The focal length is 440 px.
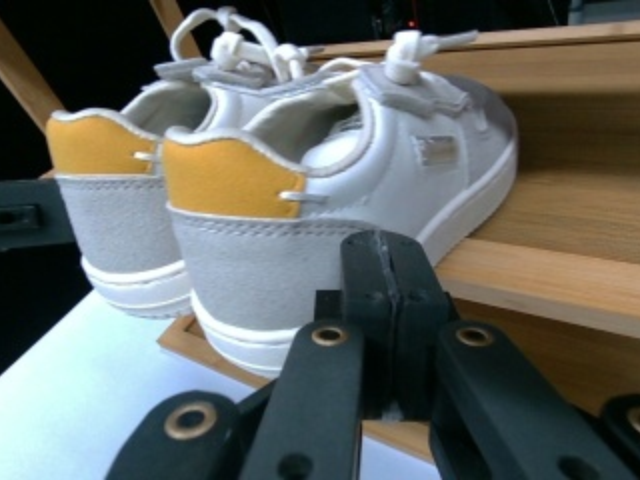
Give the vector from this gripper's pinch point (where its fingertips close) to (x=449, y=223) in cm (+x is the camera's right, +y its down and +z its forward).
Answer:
(2.6, -1.2, 2.2)

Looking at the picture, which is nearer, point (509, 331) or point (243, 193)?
point (243, 193)

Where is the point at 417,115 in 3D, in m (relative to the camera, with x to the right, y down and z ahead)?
(0.026, -0.033, 0.114)

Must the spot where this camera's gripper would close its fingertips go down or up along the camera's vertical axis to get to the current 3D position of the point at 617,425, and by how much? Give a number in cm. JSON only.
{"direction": "down", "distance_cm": 1.7}

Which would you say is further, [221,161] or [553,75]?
[553,75]

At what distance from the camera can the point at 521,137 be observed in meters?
0.202

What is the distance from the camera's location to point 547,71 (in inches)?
9.52

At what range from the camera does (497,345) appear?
0.066 meters

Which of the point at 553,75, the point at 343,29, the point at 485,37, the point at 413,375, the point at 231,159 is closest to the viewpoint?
the point at 413,375

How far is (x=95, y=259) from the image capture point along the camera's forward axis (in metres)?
0.166

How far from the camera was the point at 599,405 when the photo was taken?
27.0cm

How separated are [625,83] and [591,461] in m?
0.232

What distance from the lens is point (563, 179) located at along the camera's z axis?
17.2 cm

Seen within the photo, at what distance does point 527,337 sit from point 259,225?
0.288 meters

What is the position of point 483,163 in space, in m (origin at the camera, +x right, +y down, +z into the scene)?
(0.054, -0.026, 0.143)

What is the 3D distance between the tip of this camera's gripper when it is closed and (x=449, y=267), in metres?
0.045

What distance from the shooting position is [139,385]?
1.303ft

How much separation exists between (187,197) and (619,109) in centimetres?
20.2

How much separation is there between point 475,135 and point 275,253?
0.080 metres

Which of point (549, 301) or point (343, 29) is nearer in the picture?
point (549, 301)

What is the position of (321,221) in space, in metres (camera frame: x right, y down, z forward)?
(0.000, -0.004, 0.098)

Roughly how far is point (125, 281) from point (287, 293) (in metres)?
0.090

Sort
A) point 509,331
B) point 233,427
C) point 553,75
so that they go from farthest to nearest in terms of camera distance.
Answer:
1. point 509,331
2. point 553,75
3. point 233,427

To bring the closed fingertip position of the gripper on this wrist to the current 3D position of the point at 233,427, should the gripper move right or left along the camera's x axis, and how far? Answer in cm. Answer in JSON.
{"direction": "left", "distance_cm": 2.4}

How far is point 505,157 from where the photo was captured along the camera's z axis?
0.153 m

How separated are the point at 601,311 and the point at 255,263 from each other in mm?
98

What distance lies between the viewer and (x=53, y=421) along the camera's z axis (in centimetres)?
39.4
